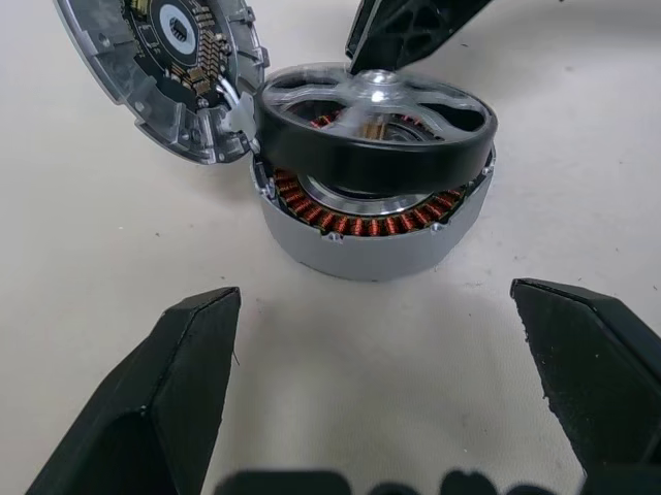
Q: distance from camera to the surface at <260, 312>?
A. 10.7 inches
B. 5.4 inches
A: B
Q: Given the surface at <164, 458> and the surface at <217, 267>, return the one closer to the camera.
A. the surface at <217, 267>
B. the surface at <164, 458>
A: B
Q: Say the depth of the surface at <612, 395>.
A. 1.3 inches
B. 2.7 inches
C. 5.5 inches
A: B
Q: how far away is the surface at <62, 340> from the surface at <260, 312>
A. 4.4 inches
B. 2.5 inches
C. 1.5 inches
D. 7.6 inches
A: B
Q: Judging from the image, how far is the surface at <216, 151> from the surface at <164, 458>?
A. 5.8 inches
B. 3.5 inches
A: B
Q: Which is the closer of the two, the surface at <62, 340> or the surface at <350, 140>?
A. the surface at <350, 140>
B. the surface at <62, 340>
A: A
Q: What distance is the surface at <216, 151> from the camera at?
A. 2.7 inches
B. 1.4 inches
C. 4.9 inches
A: C
Q: For the log: distance between the surface at <350, 140> and the surface at <612, 395>?
A. 3.1 inches
B. 5.5 inches
C. 1.7 inches
A: A
